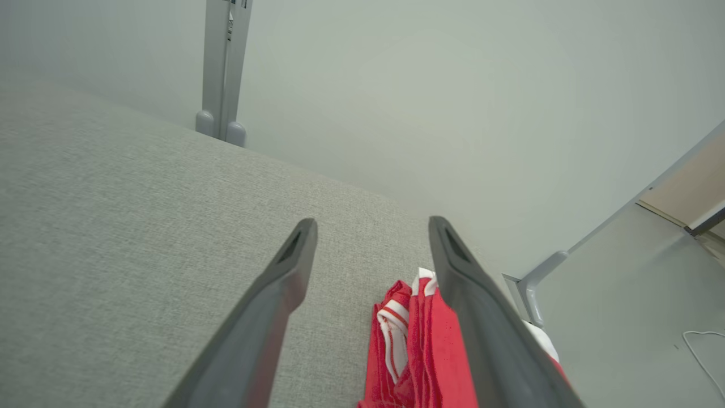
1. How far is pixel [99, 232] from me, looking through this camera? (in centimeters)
Depth: 20.3 cm.
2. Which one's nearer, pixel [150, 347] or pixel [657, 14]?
Pixel [150, 347] is the nearer one.
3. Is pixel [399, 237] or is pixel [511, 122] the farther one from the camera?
Probably pixel [511, 122].
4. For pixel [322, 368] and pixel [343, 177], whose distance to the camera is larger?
Pixel [343, 177] sits farther back.
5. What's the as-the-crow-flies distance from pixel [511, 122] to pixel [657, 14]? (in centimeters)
About 29.4 cm apart.
